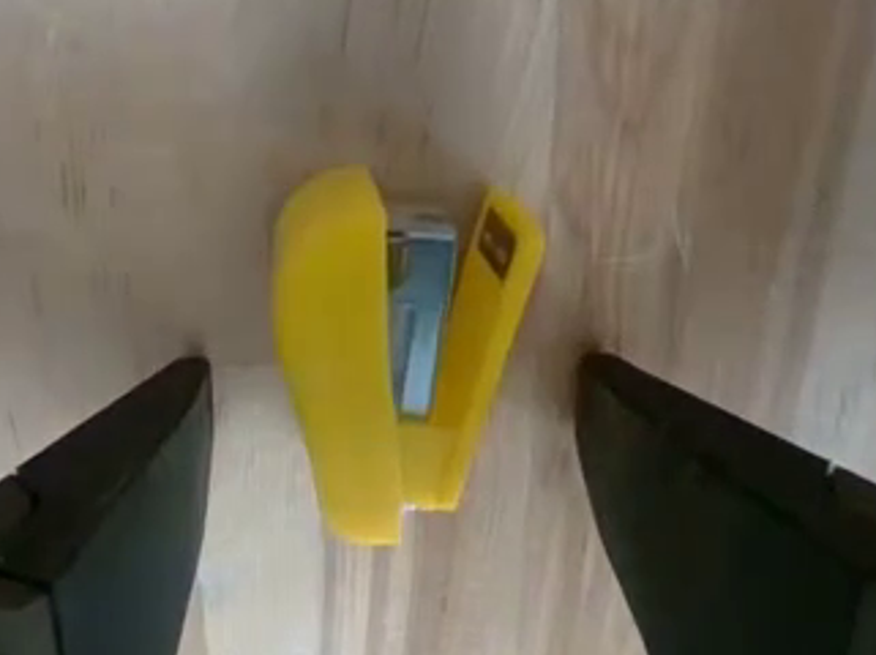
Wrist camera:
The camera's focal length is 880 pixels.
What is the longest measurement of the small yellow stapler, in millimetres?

Measured along its longest side, the small yellow stapler is about 36 mm.

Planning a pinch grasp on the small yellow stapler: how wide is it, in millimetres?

The breadth of the small yellow stapler is about 24 mm.

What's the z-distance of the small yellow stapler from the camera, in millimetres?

The small yellow stapler sits 93 mm from the camera.

